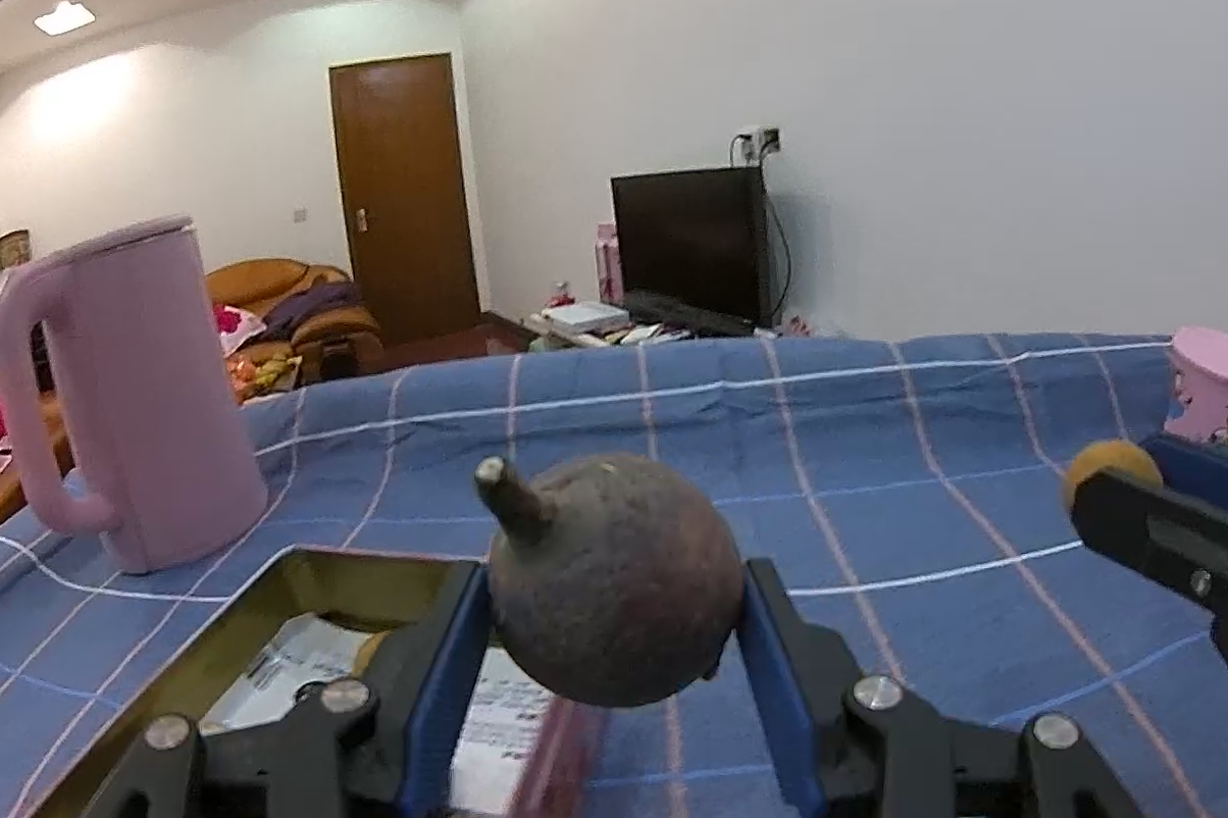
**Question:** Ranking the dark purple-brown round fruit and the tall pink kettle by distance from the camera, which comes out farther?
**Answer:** tall pink kettle

